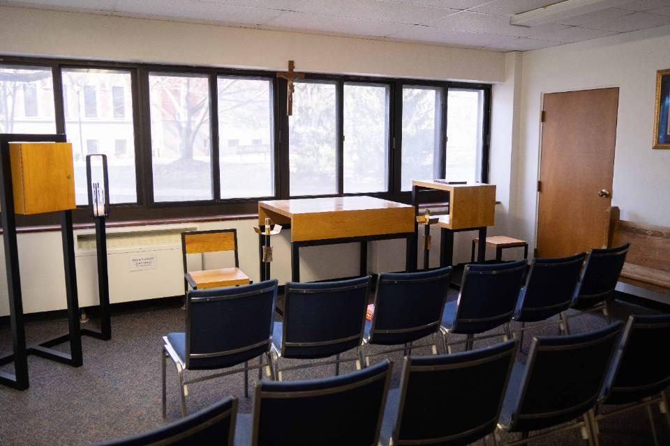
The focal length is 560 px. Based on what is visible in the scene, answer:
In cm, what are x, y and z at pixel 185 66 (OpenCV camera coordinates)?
(-142, -149, 530)

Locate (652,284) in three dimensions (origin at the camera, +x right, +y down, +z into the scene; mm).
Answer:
(2661, 518, 4672)

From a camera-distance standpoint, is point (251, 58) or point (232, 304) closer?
point (232, 304)

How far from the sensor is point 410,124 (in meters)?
6.61

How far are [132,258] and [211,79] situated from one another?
188cm

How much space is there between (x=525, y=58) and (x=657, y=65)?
1.69 meters

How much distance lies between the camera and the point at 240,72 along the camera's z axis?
219 inches

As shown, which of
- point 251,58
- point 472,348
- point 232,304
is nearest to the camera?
point 232,304

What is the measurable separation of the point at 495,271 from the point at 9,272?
117 inches

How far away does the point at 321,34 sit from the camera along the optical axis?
18.5 feet

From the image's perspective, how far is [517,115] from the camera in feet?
22.0

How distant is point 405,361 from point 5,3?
438 centimetres

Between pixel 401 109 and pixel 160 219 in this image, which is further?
pixel 401 109

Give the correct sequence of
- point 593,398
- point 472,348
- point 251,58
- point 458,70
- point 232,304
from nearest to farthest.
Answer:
point 593,398, point 232,304, point 472,348, point 251,58, point 458,70

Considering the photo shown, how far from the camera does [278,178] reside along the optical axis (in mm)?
5875

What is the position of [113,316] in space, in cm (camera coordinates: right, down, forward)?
(-202, 85, 507)

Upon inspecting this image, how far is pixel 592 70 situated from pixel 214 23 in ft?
12.7

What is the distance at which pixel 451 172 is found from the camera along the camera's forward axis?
700cm

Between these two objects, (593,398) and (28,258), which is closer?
(593,398)

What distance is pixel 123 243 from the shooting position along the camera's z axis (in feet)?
16.7

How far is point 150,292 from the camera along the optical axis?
5156 millimetres

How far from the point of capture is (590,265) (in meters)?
3.72

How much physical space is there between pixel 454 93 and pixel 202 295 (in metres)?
5.03
